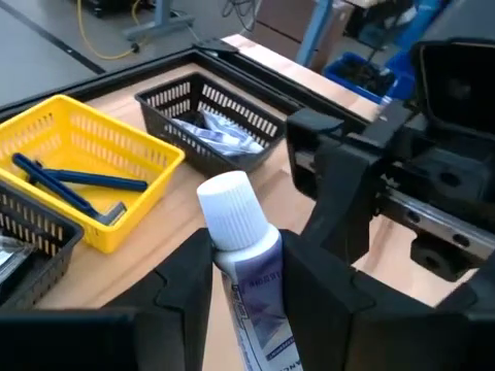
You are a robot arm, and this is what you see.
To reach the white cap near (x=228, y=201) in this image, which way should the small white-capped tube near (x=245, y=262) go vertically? up
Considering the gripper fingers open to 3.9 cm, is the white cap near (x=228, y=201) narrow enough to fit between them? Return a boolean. true
